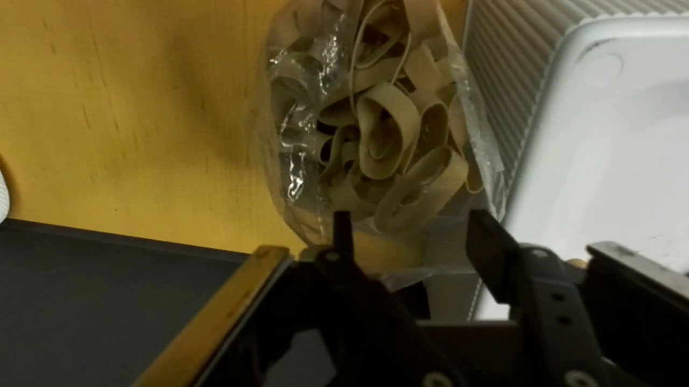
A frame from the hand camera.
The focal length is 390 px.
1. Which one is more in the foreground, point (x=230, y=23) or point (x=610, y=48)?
point (x=610, y=48)
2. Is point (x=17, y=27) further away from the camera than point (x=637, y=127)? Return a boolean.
true
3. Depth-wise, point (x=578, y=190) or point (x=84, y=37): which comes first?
point (x=578, y=190)
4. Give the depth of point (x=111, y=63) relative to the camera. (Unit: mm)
364 millimeters
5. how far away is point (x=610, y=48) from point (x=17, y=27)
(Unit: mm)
456 millimeters
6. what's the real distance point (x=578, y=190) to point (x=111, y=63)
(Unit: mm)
391 millimeters
